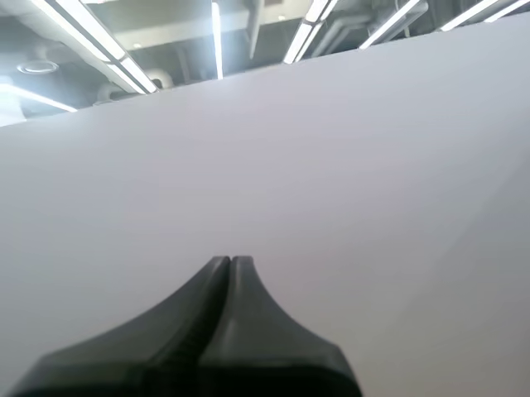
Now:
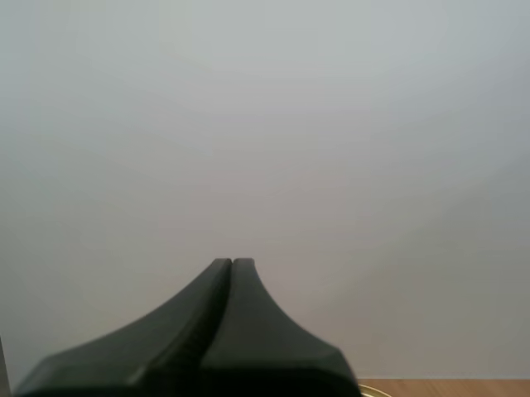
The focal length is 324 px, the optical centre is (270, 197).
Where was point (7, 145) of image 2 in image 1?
[13, 368]
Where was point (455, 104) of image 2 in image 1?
[385, 241]
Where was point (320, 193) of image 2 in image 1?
hidden
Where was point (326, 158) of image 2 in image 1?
[296, 306]
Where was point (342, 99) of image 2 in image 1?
[298, 259]
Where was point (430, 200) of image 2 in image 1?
[383, 315]
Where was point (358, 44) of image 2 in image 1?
[301, 215]
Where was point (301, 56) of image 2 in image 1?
[258, 235]
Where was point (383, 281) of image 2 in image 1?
[363, 385]
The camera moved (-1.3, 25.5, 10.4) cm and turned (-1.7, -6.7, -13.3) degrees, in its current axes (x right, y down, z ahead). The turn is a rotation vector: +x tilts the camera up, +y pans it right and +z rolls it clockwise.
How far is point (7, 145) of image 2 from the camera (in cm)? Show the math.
Match in image 1: (13, 368)
Lens distortion: small
Corrected for the turn = (13, 368) rotated by (1.7, 6.7, 13.3) degrees = (45, 289)
Disparity in y = 289 - 145 = 144 px
Pixels from centre = 289 - 197 = 92 px
Depth = (focal length * move down - pixels from centre * move ahead) / disparity = (324 * 25.5 - 92 * 10.4) / 144 = (8262 - 956.8) / 144 = 7305.2 / 144 = 50.7 cm
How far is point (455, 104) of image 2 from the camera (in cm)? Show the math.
Match in image 1: (385, 241)
Lens distortion: small
Corrected for the turn = (385, 241) rotated by (1.7, 6.7, 13.3) degrees = (416, 264)
Disparity in y = 264 - 104 = 160 px
Pixels from centre = 264 - 197 = 67 px
Depth = (focal length * move down - pixels from centre * move ahead) / disparity = (324 * 25.5 - 67 * 10.4) / 160 = (8262 - 696.8) / 160 = 7565.2 / 160 = 47.3 cm
